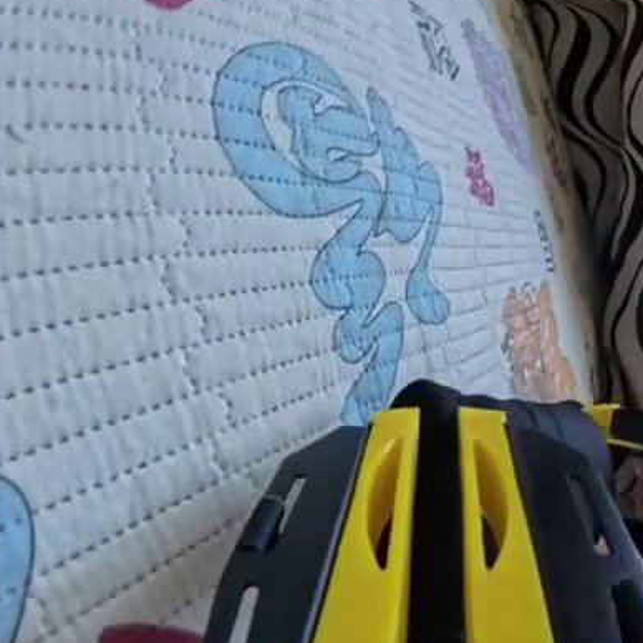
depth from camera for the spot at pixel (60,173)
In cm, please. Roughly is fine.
10 centimetres
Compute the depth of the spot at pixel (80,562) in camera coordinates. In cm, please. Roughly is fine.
9 centimetres
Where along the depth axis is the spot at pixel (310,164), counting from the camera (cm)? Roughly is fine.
17 centimetres
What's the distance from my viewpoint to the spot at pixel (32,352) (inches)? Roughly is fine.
4 inches
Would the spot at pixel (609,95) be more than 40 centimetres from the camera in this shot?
yes
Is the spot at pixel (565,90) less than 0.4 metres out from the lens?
no
